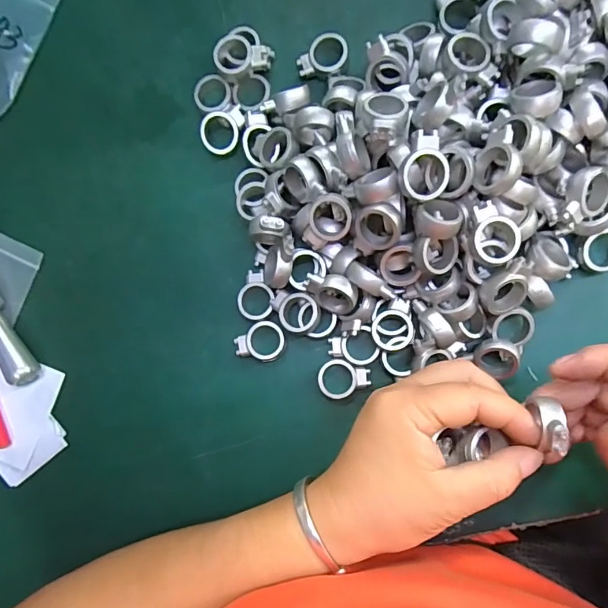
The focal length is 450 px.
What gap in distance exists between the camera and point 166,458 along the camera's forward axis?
0.305 metres

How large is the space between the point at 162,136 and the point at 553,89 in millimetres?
247

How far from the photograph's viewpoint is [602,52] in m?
0.263

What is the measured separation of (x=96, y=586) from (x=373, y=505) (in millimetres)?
151

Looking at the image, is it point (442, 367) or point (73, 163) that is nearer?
point (442, 367)

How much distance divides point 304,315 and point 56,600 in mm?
210

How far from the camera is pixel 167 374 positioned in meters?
0.312

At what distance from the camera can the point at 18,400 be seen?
1.063 ft

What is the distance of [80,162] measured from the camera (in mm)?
351

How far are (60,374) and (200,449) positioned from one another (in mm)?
118

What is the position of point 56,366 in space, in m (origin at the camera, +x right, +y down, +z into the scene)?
(-0.179, 0.049, 0.331)

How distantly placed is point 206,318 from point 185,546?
14.9cm

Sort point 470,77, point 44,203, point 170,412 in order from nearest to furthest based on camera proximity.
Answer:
point 470,77, point 170,412, point 44,203

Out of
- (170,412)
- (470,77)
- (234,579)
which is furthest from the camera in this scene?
(170,412)

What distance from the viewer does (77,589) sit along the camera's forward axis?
0.716 ft

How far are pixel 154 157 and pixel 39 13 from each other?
0.133 m

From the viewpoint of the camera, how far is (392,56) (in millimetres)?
293

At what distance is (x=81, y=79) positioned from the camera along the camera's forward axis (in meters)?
0.356

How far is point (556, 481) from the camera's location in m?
0.265

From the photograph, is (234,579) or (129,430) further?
(129,430)

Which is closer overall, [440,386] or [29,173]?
[440,386]

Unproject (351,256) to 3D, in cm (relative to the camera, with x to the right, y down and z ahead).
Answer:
(3.0, -2.6, 28.2)

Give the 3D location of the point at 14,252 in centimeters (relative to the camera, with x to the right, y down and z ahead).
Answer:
(-20.9, -3.3, 34.4)
